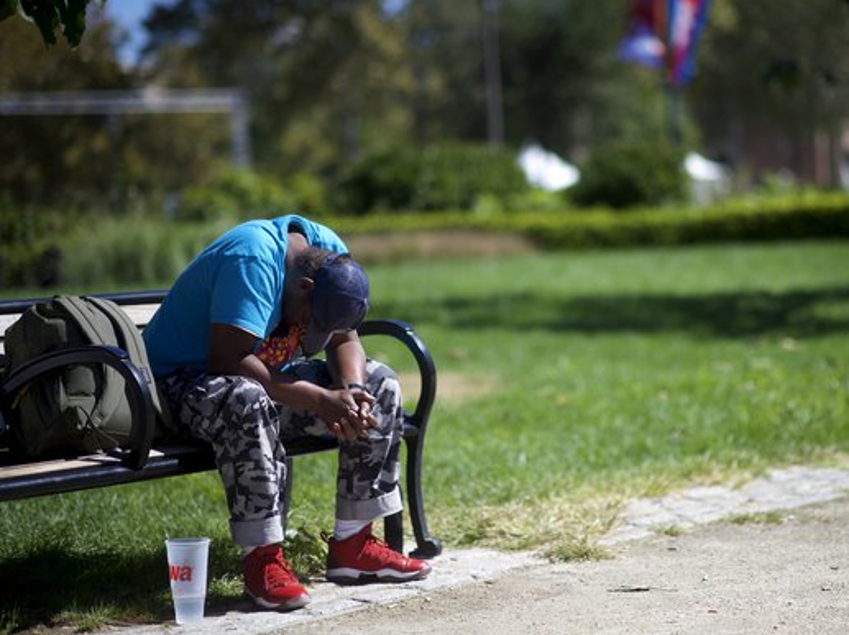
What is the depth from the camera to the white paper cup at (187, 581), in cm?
380.7
